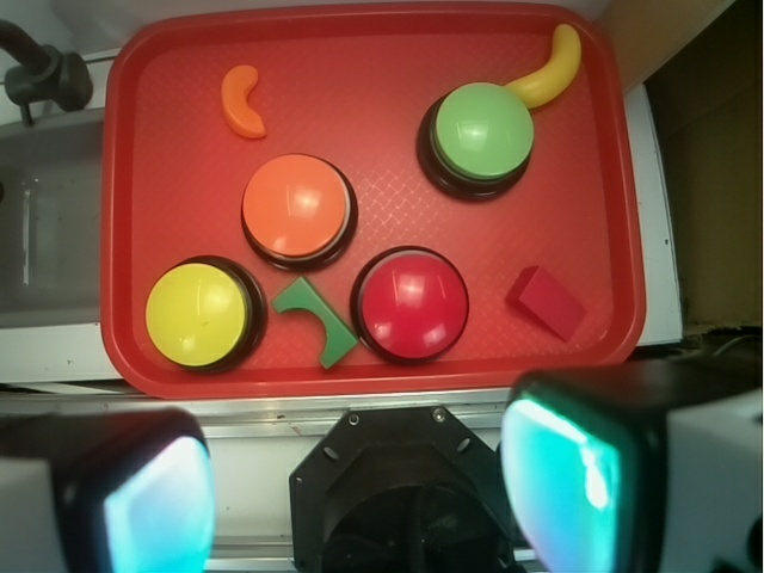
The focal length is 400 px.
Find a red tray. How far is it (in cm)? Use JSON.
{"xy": [369, 66], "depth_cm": 31.3}
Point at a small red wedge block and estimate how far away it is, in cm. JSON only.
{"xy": [547, 302], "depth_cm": 29.3}
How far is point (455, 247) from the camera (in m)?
0.305
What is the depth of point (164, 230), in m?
0.306
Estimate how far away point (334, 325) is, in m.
0.285
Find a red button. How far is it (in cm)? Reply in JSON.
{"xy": [413, 302], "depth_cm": 27.0}
